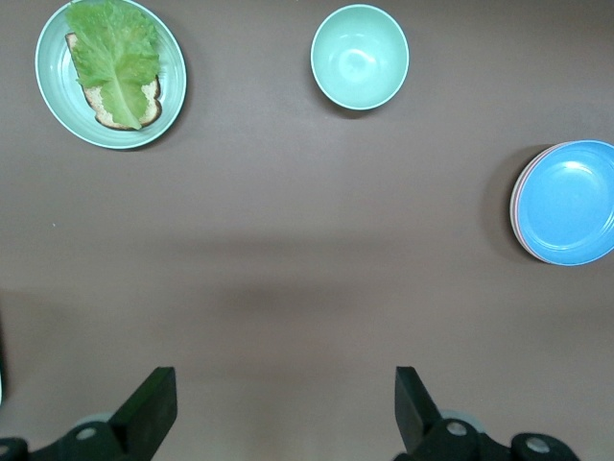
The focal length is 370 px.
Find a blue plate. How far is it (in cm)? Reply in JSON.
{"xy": [566, 194], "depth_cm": 60.0}
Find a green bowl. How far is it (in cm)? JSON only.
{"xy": [359, 47], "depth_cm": 53.4}
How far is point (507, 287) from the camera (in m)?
0.633
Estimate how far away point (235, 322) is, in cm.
60.8
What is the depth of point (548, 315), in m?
0.649
